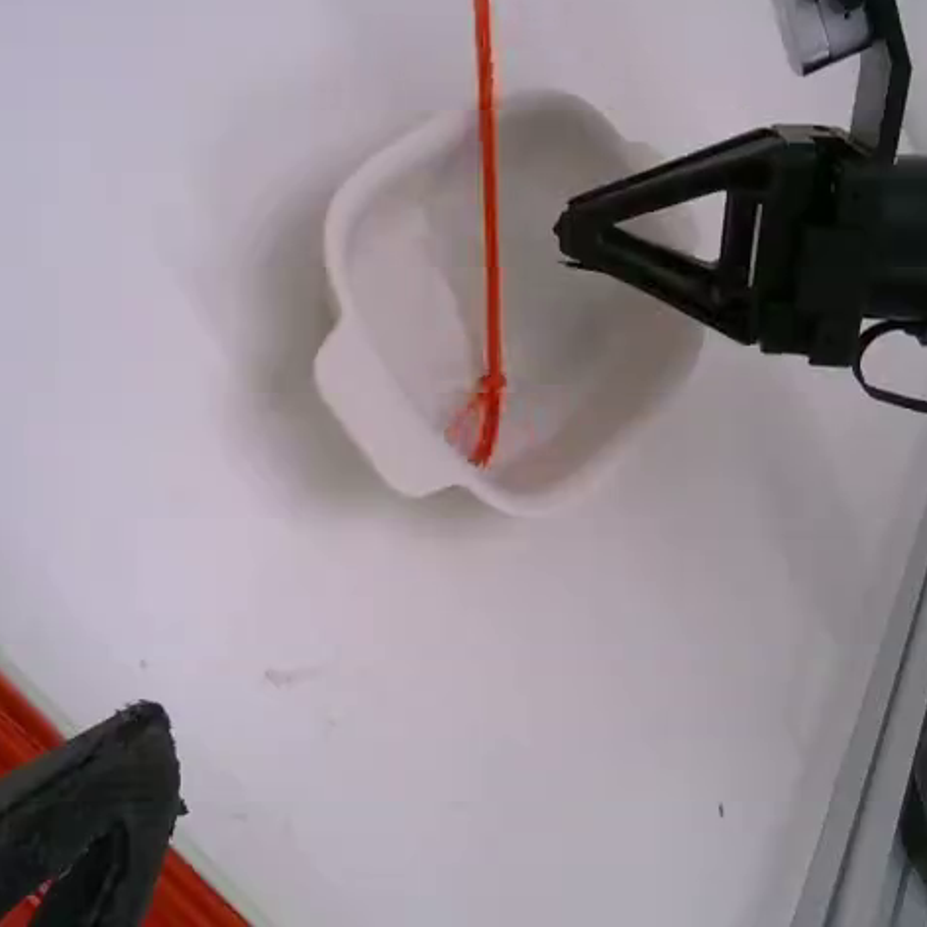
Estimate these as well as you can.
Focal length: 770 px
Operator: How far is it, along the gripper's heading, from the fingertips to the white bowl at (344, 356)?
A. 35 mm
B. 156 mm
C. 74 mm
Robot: B
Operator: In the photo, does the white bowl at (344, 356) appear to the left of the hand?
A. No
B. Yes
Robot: B
